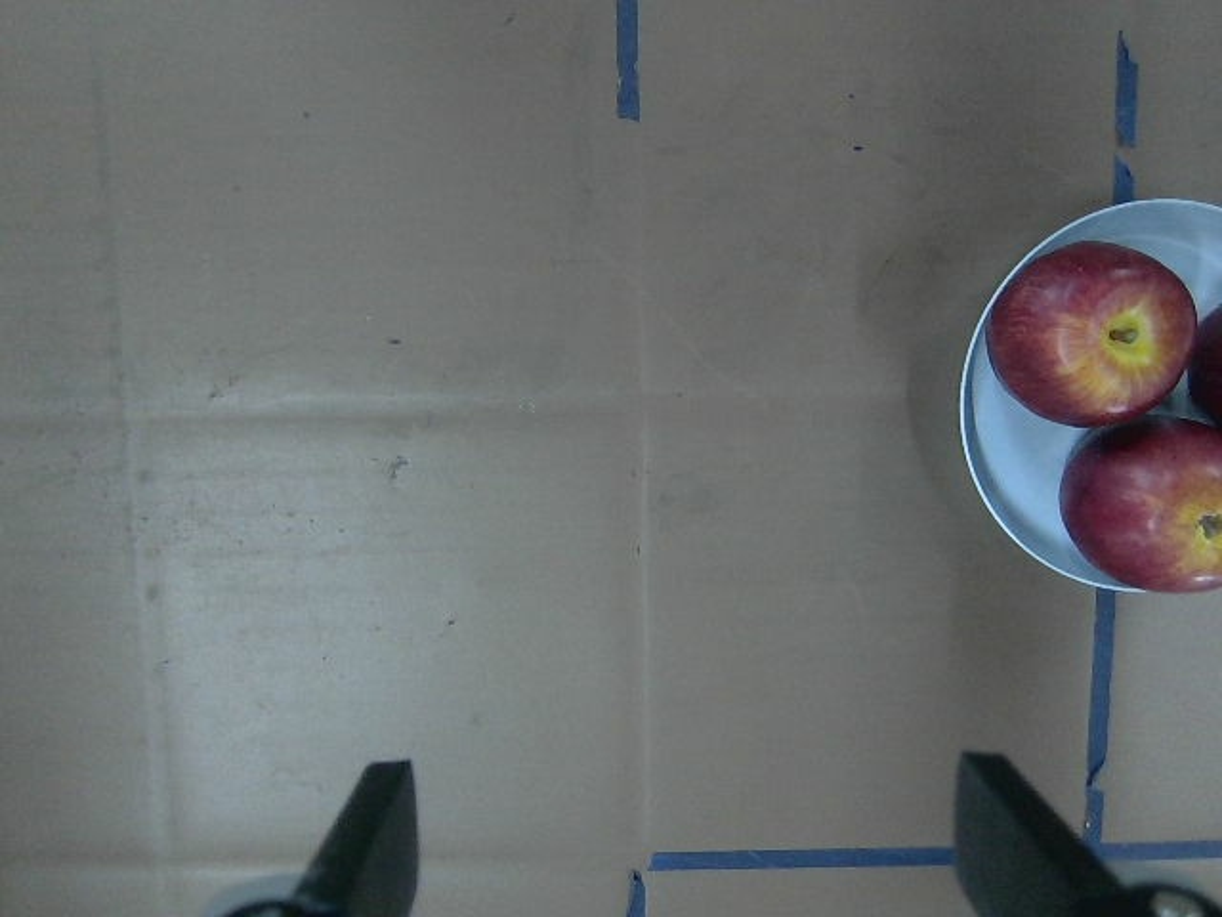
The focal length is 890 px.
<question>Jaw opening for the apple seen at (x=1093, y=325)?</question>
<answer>Probably around 7.8 cm.</answer>
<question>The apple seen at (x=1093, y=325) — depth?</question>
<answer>I'd estimate 35.7 cm.</answer>
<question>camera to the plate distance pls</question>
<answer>The depth is 42.3 cm.</answer>
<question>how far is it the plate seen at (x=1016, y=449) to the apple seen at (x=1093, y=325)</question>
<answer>About 8.2 cm, straight-line.</answer>
